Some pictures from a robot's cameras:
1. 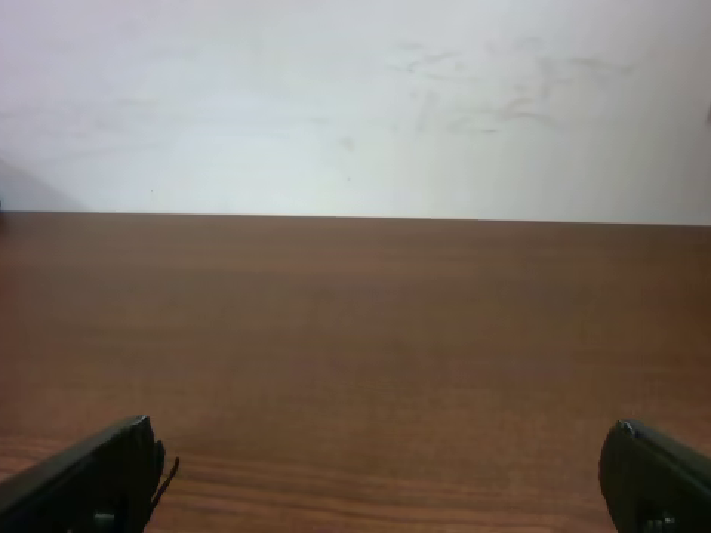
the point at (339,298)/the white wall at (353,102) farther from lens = white wall at (353,102)
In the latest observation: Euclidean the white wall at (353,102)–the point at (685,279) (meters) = 0.403
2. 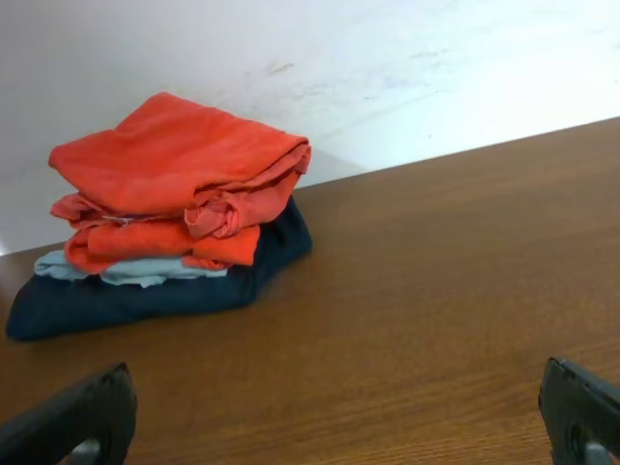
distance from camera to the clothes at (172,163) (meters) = 0.410
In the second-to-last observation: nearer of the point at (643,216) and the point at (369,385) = point at (369,385)
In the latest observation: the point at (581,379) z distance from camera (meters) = 0.076
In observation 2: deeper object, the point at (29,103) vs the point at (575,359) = point at (29,103)
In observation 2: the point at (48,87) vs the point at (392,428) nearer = point at (392,428)
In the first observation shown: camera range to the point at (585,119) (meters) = 0.534
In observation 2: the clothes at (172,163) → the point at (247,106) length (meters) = 0.201
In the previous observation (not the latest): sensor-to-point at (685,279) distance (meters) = 0.467
